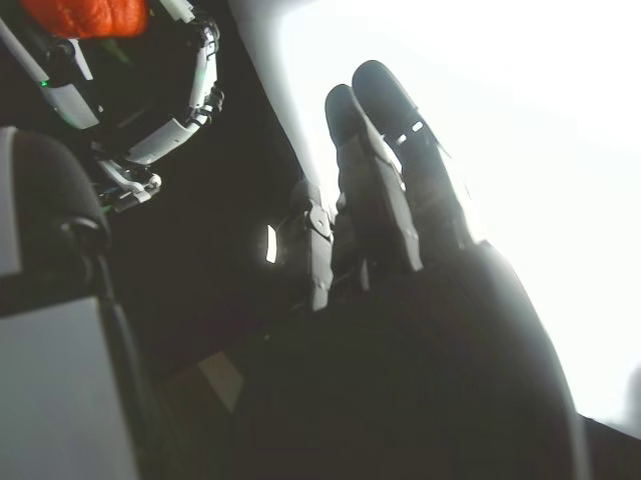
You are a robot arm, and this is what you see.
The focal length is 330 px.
Give an estimate of the distance between the surface at column 230, row 370 and the surface at column 606, row 355. (in centimeters) Roughly is fine. Digits only. Answer: 116
quick q: the surface at column 558, row 217 farther from cam than the surface at column 606, row 355? Answer yes or no. Answer: no
At what distance from the camera does the surface at column 559, row 272 appear? (in centimeters) Roughly is fine. Digits only. Answer: 44
